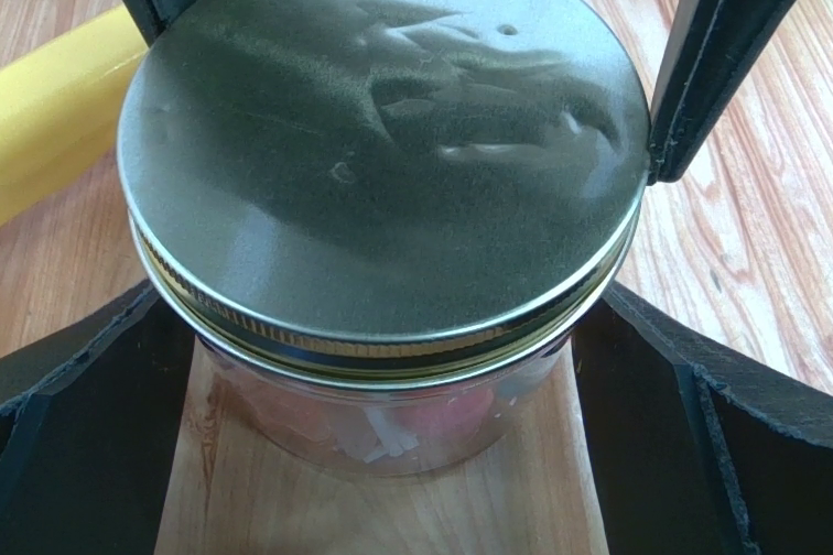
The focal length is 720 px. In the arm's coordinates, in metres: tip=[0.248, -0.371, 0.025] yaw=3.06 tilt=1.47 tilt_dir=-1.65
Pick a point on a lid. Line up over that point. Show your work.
Lid: at (386, 144)
Going straight down, the gripper lands at: (385, 291)
Error right in the image ~ 0.002 m
Error up in the image ~ -0.004 m
Image right, in the arm's axes = (cos(yaw), sin(yaw)) = (cos(3.06), sin(3.06)) = (-0.997, 0.082)
Image up, in the arm's axes = (-sin(yaw), cos(yaw)) = (-0.082, -0.997)
Move = error right * image right + error up * image up = 0.002 * (-0.997, 0.082) + (-0.004) * (-0.082, -0.997) = (-0.002, 0.004) m
Target = tip + move = (0.248, -0.371) + (-0.002, 0.004) = (0.246, -0.367) m
Length of the move = sqrt((-0.002)**2 + 0.004**2) = 0.004 m
Lined up to begin with (within 0.02 m)? 0.004 < 0.02, so yes
